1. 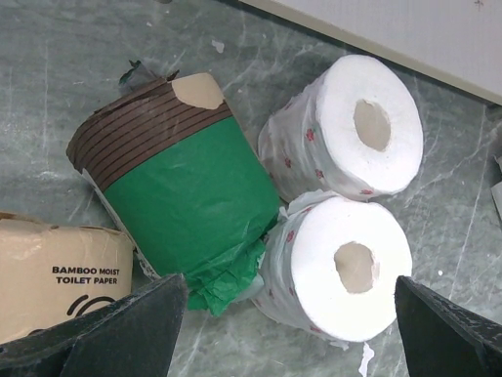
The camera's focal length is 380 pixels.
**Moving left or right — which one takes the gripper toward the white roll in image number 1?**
right

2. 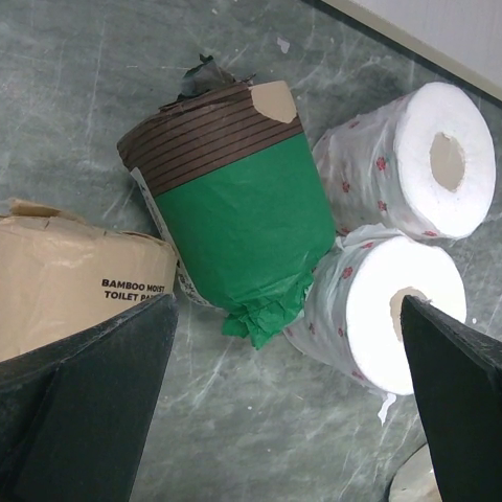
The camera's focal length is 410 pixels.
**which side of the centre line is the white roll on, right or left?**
right

